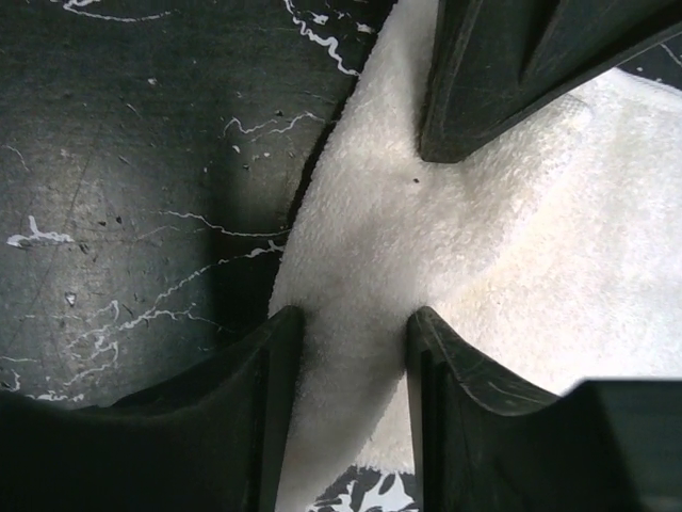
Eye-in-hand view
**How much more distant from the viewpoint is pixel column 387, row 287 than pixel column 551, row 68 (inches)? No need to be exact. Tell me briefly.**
Around 1 inch deeper.

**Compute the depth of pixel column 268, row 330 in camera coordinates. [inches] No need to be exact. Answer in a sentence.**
That's 5 inches.

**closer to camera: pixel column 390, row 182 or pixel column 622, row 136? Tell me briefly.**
Pixel column 390, row 182, by the look of it.

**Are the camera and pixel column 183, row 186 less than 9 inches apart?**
Yes

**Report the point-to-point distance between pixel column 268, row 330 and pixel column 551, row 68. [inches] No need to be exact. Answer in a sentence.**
My estimate is 4 inches.

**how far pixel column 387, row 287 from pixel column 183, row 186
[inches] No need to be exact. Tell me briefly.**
Around 3 inches.

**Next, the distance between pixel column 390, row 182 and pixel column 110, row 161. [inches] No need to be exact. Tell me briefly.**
Around 3 inches.

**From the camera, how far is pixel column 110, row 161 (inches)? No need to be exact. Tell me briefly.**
Close to 5 inches.

